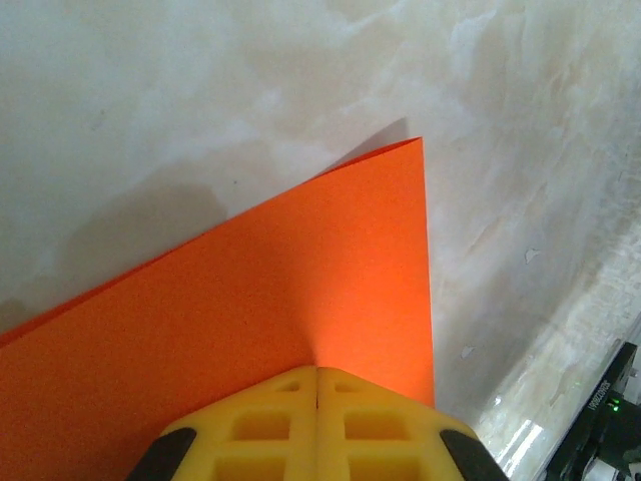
**Question:** For the fingers to point straight at the partly orange-red paper sheet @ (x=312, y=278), how much horizontal and vertical travel is needed? Round it. Answer in a sentence.
**Answer:** The move is 0 in to the left and 1 in up.

